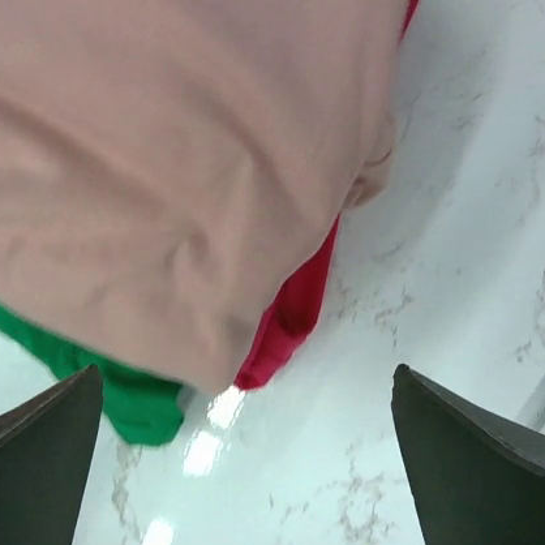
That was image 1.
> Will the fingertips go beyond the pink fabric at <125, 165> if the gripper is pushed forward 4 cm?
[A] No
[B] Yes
A
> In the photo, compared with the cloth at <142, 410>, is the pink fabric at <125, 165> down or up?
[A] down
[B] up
B
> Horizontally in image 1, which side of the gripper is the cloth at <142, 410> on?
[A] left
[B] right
A
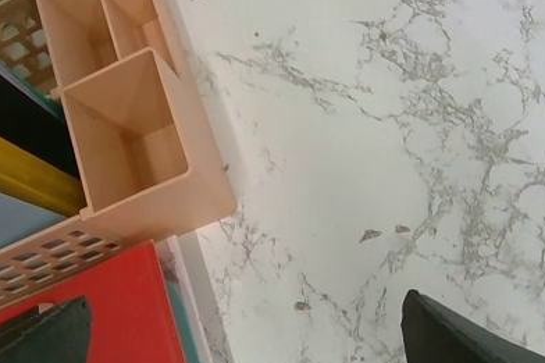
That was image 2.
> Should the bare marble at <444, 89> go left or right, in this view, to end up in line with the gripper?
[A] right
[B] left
B
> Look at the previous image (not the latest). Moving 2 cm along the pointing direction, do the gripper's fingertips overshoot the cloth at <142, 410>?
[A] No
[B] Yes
A
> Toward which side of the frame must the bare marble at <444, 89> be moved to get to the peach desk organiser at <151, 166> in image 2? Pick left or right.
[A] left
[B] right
A
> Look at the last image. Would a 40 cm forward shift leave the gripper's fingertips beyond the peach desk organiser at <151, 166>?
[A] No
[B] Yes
B
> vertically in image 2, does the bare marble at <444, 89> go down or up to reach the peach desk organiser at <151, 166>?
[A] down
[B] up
A
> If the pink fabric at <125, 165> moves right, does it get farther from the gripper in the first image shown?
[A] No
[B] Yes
A
